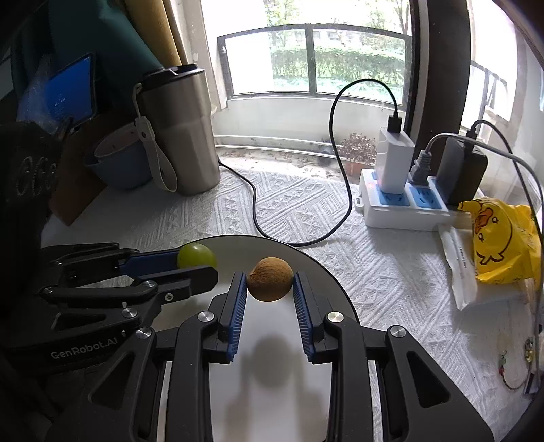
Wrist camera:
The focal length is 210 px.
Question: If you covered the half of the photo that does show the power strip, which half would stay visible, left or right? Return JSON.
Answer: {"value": "left"}

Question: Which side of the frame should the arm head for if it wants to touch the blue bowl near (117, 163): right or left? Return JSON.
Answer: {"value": "left"}

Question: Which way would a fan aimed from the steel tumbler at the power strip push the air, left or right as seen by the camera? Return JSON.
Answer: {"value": "right"}

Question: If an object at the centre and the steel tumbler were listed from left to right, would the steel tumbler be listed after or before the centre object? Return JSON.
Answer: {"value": "before"}

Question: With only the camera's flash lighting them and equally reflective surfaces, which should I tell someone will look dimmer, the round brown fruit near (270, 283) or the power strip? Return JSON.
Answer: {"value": "the power strip"}

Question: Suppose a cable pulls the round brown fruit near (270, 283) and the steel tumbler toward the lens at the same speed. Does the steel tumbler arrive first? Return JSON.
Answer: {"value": "no"}

